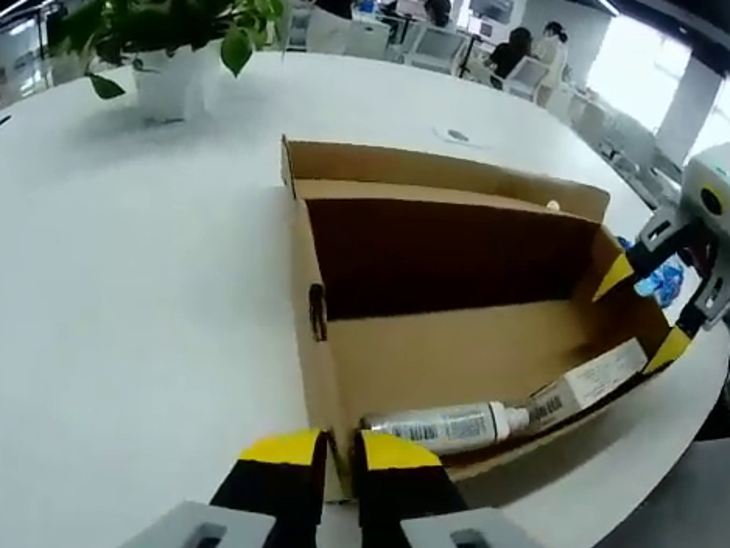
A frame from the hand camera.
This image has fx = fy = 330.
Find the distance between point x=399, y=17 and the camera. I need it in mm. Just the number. 2380
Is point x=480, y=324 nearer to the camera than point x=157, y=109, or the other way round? point x=480, y=324
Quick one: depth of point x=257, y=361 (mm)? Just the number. 206
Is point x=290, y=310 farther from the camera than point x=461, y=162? no
